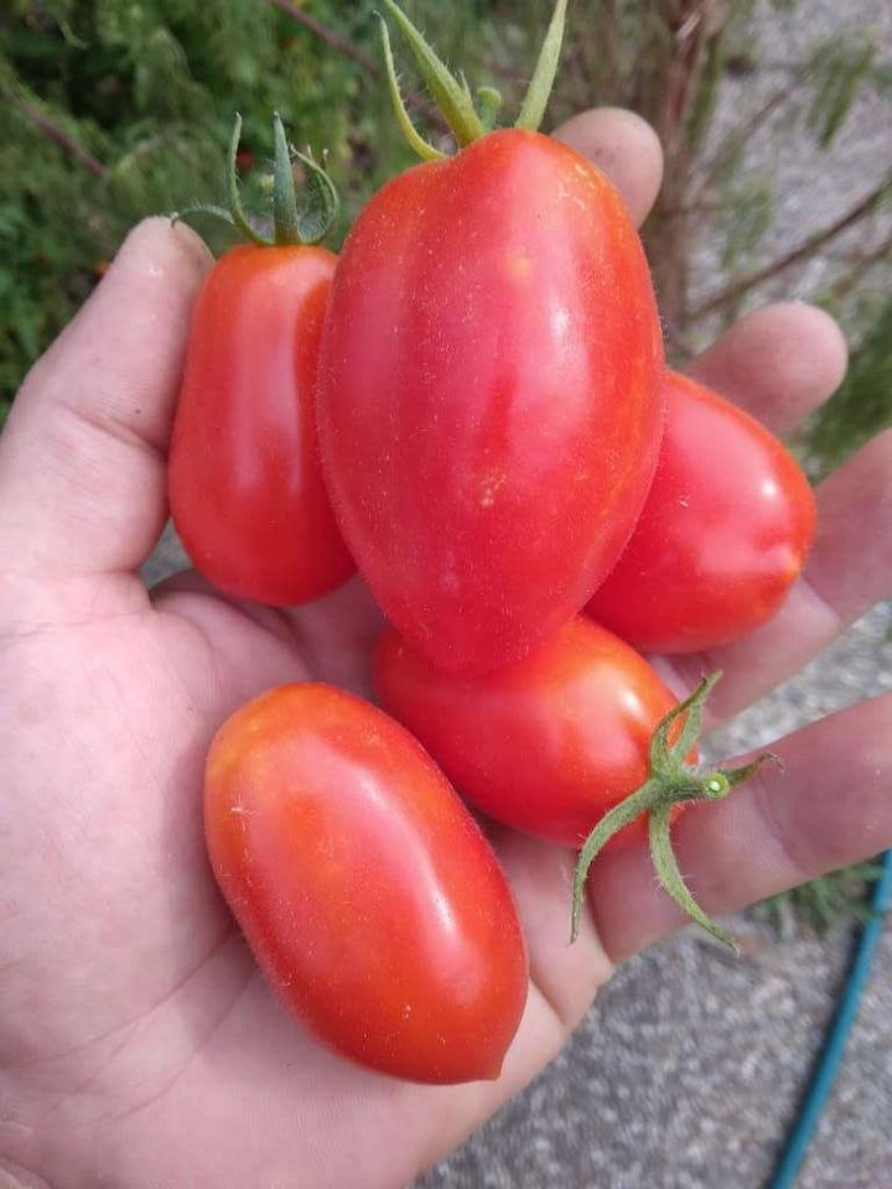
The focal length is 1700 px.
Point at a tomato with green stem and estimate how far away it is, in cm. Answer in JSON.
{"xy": [262, 406], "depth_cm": 22.3}
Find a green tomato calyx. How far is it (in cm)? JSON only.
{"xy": [662, 801], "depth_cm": 21.6}
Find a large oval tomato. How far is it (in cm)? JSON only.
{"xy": [489, 393], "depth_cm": 20.0}
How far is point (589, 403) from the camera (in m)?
0.202
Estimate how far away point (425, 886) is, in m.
0.211
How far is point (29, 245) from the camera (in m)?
0.298
